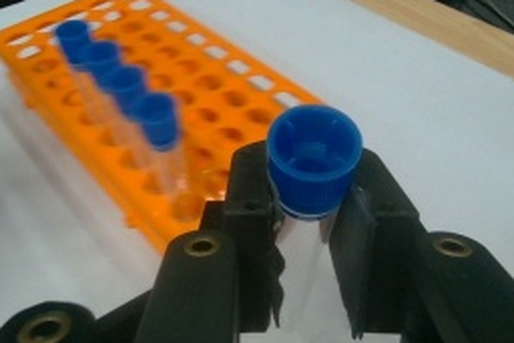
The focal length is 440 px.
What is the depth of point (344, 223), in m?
0.085
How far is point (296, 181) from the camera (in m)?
0.079
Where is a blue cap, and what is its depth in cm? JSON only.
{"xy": [314, 161], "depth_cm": 8.9}
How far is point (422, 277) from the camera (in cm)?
6.6
